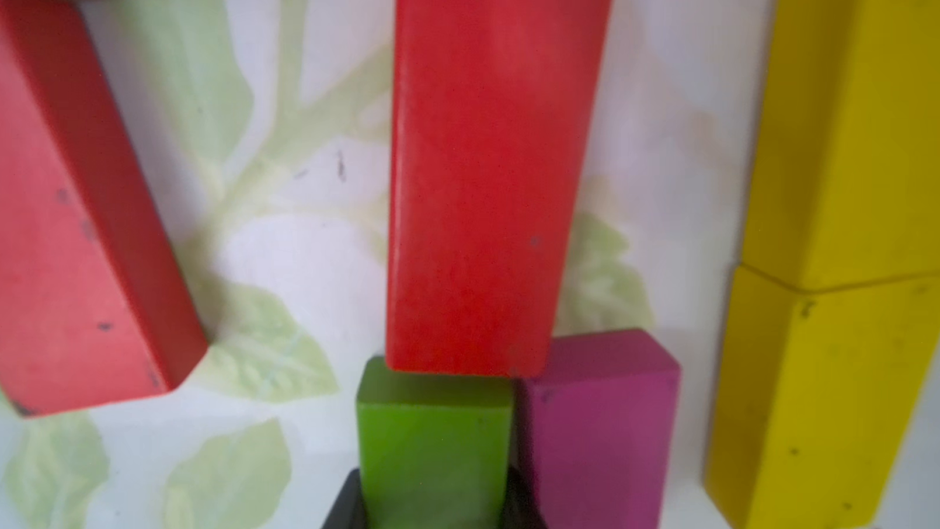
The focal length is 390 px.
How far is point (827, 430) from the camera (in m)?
0.077
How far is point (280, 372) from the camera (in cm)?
8.8
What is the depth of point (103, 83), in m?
0.066
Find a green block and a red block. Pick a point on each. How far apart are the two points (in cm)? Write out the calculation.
Green block: at (431, 423), depth ~ 7.4 cm
Red block: at (494, 156), depth ~ 5.9 cm
Gap in the image plane ~ 4.4 cm
Depth gap = 7.4 - 5.9 = 1.5 cm
Total distance = sqrt(gap in the image plane**2 + depth gap**2) = sqrt(4.4**2 + 1.5**2) = 4.6 cm
